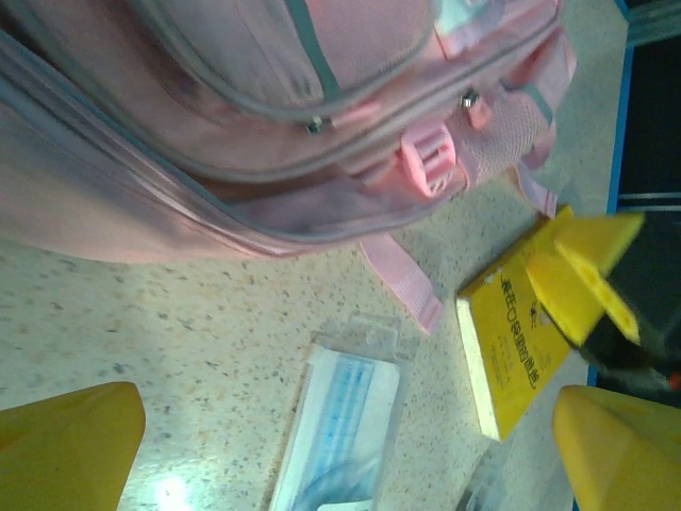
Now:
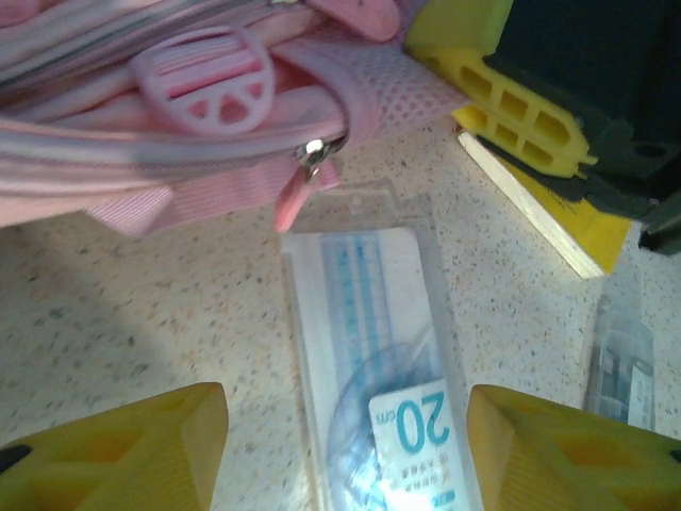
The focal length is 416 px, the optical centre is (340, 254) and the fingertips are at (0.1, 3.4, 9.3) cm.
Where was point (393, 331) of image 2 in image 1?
[353, 448]
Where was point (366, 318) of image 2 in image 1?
[340, 434]
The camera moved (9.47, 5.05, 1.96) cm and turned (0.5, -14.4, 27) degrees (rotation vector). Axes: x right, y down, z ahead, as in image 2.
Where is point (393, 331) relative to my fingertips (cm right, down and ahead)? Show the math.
Match in image 1: (353, 448)
Lens distortion: small
Without the rotation = (353, 448) rotated by (-0.5, 14.4, -27) degrees = (553, 411)
Parallax in x = 553 - 393 = 160 px
Pixels from centre = 553 - 340 = 213 px
Depth = (focal length * move right - pixels from centre * move ahead) / parallax = (416 * 9.47 - 213 * 1.96) / 160 = (3939.52 - 417.48) / 160 = 3522.04 / 160 = 22.0 cm
Right of the camera = (x - centre x) * depth / focal length = (393 - 340) * 22.0 / 416 = 2.8 cm
Down from the camera = (y - centre y) * depth / focal length = (331 - 254) * 22.0 / 416 = 4.1 cm
Offset = (right, down, depth) - fingertips = (2.8, 4.1, 22.0) - (0.1, 3.4, 9.3) = (2.7, 0.7, 12.7) cm
Would the fingertips close on that exact spot? no
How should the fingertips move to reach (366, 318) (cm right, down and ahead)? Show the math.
Match in image 1: (340, 434)
Lens distortion: small
Without the rotation = (340, 434) rotated by (-0.5, 14.4, -27) degrees = (533, 403)
Parallax in x = 533 - 366 = 167 px
Pixels from centre = 533 - 340 = 193 px
Depth = (focal length * move right - pixels from centre * move ahead) / parallax = (416 * 9.47 - 193 * 1.96) / 167 = (3939.52 - 378.28) / 167 = 3561.24 / 167 = 21.3 cm
Right of the camera = (x - centre x) * depth / focal length = (366 - 340) * 21.3 / 416 = 1.3 cm
Down from the camera = (y - centre y) * depth / focal length = (318 - 254) * 21.3 / 416 = 3.3 cm
Offset = (right, down, depth) - fingertips = (1.3, 3.3, 21.3) - (0.1, 3.4, 9.3) = (1.2, -0.1, 12.0) cm
Would the fingertips close on that exact spot? no
